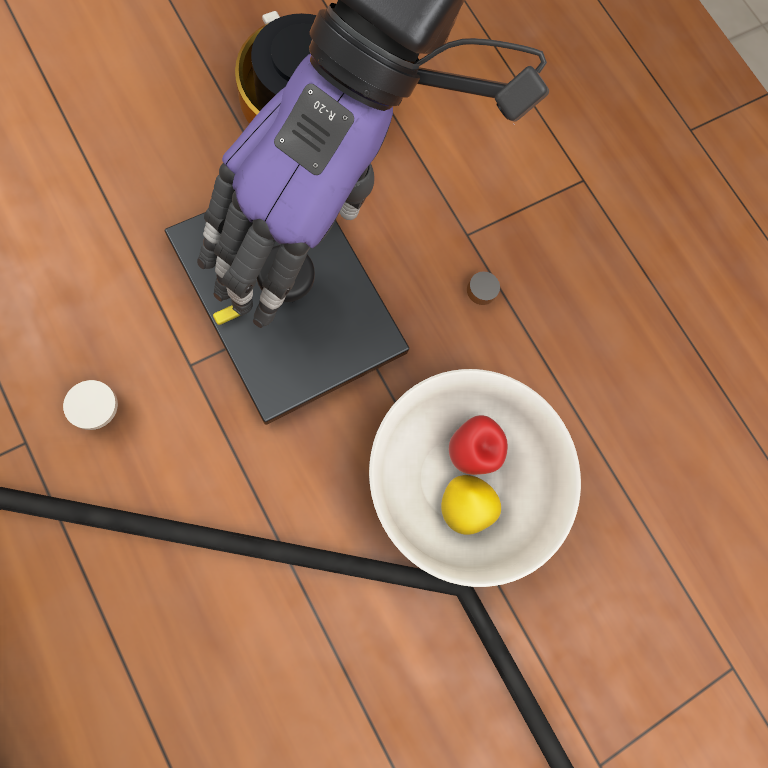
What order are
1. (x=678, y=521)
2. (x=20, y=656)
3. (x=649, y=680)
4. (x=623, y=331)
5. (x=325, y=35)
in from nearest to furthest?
(x=325, y=35)
(x=20, y=656)
(x=649, y=680)
(x=678, y=521)
(x=623, y=331)

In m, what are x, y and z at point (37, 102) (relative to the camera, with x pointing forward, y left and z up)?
(0.525, 0.296, 0.240)

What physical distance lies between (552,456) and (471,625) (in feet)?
0.46

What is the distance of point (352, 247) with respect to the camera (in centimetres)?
52.7

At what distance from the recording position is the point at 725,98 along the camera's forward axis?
0.61 metres

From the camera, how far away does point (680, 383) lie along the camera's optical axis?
0.53 meters

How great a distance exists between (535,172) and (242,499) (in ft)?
1.27

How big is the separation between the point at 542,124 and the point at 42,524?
1.783 feet

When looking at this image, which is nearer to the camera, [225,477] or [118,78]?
[225,477]

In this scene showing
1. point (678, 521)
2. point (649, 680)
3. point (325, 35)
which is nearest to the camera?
point (325, 35)

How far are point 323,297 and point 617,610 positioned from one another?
1.107ft

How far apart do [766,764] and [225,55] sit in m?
0.73

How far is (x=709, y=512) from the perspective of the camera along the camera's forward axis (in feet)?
1.66

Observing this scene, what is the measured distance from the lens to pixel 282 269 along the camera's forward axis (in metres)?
0.39

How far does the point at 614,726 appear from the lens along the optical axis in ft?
1.50

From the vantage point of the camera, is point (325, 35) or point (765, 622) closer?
point (325, 35)

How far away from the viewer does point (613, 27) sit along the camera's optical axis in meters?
0.62

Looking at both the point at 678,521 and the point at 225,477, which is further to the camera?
the point at 678,521

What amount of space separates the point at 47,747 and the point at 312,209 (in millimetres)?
395

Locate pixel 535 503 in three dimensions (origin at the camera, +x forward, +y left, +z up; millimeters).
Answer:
(472, -116, -92)

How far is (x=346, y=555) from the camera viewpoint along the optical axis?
0.46 metres

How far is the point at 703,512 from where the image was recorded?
505 millimetres

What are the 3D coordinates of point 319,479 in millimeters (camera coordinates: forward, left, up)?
(476, 50, -74)
